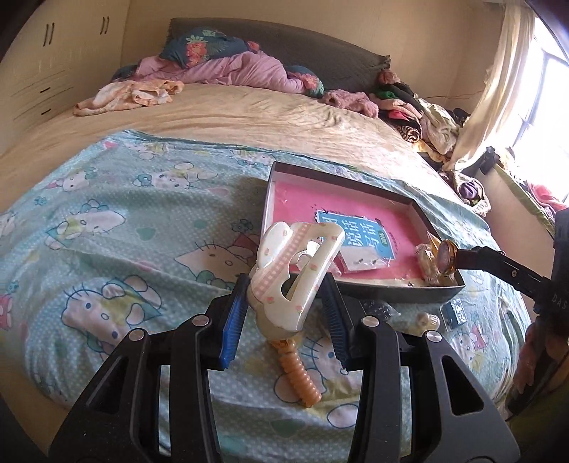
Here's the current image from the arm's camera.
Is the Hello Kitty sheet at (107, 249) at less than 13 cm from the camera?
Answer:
No.
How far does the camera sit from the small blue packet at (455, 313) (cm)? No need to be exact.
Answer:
Maybe 22 cm.
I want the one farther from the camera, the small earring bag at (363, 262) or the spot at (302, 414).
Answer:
It's the small earring bag at (363, 262).
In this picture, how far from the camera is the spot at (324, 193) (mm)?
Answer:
Depth: 381 mm.
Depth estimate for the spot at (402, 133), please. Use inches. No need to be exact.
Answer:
I'd say 55 in.
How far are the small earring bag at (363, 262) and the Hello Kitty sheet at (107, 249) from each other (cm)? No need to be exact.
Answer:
I'd say 31 cm.
